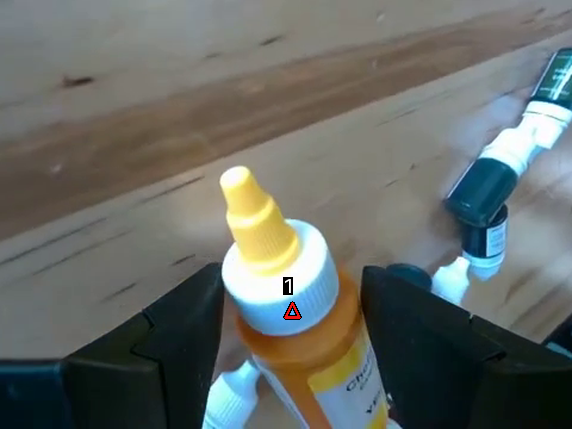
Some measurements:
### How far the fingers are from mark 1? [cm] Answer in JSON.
{"estimate_cm": 2.3}

